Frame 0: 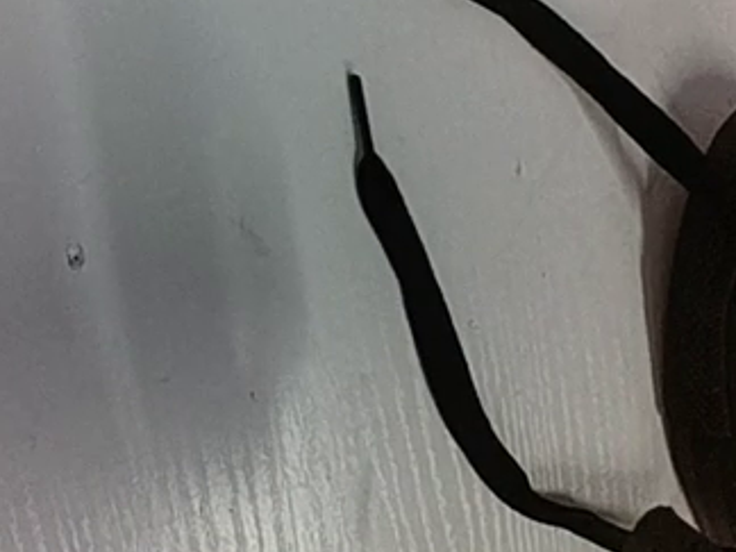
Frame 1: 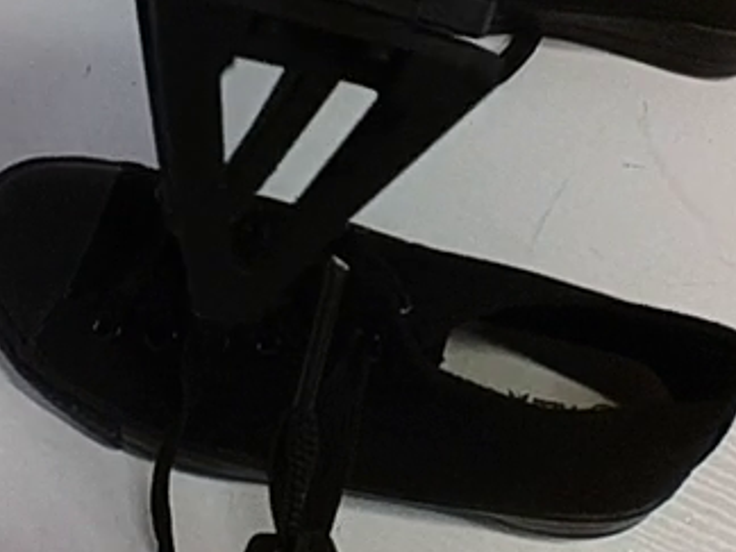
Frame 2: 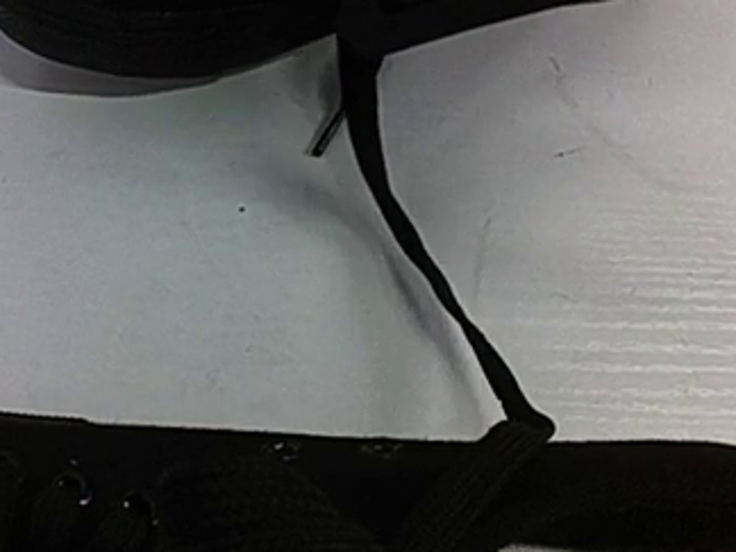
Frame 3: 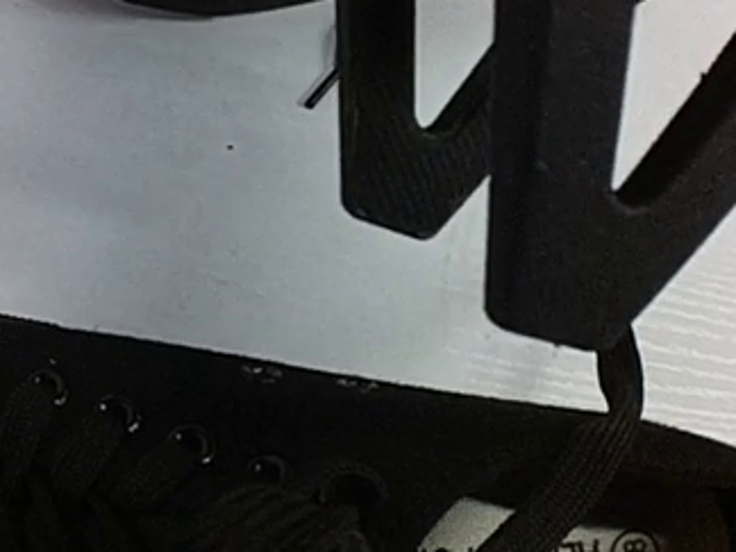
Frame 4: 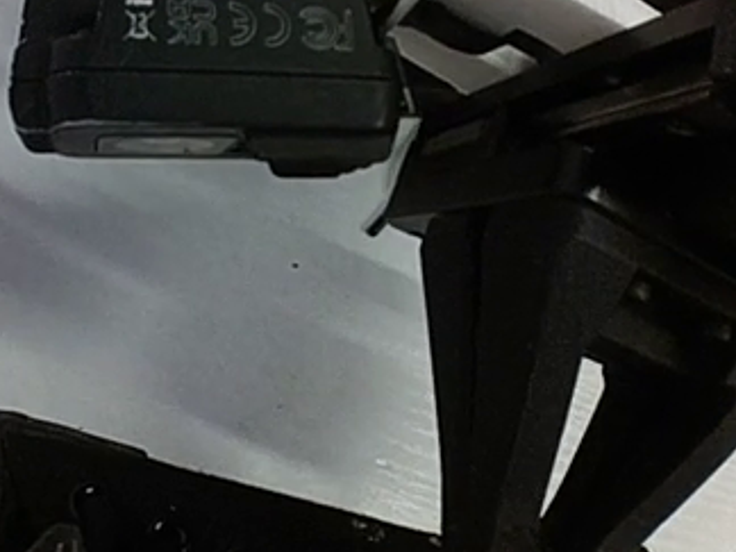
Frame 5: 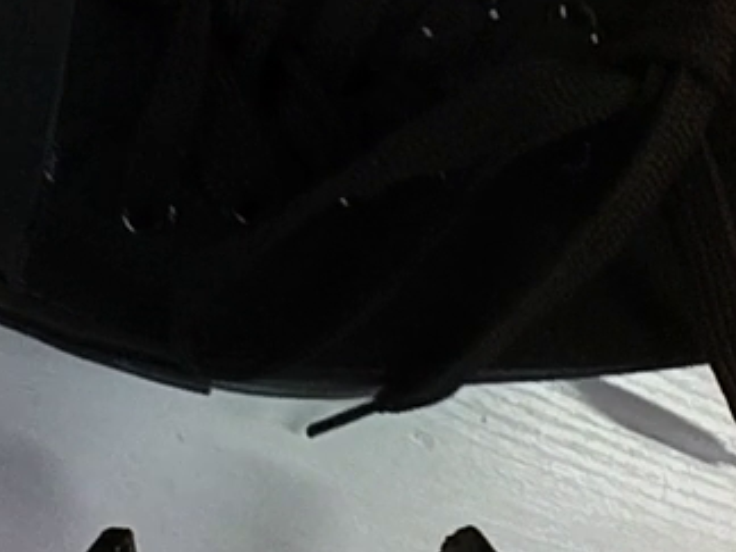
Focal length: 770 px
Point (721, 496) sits 0.154 metres from the camera.
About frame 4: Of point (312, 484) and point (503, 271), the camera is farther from point (312, 484).
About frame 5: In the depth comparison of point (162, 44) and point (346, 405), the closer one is point (162, 44).
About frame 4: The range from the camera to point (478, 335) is 0.125 metres.
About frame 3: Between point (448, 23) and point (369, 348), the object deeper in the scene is point (448, 23).
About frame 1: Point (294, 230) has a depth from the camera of 0.160 metres.
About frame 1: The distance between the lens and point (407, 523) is 0.235 metres.
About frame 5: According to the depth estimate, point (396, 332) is 0.120 metres from the camera.
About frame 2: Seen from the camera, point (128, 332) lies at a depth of 0.209 metres.
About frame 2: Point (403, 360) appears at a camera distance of 0.204 metres.
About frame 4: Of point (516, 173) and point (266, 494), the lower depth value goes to point (516, 173).
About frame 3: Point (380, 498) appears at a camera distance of 0.137 metres.
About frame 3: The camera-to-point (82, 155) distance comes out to 0.220 metres.
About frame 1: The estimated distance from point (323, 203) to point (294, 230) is 0.009 metres.
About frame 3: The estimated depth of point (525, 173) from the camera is 0.066 metres.
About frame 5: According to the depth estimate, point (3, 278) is 0.120 metres from the camera.
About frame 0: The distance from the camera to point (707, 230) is 0.198 metres.
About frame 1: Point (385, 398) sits 0.207 metres from the camera.
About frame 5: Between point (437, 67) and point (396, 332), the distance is 0.041 metres.
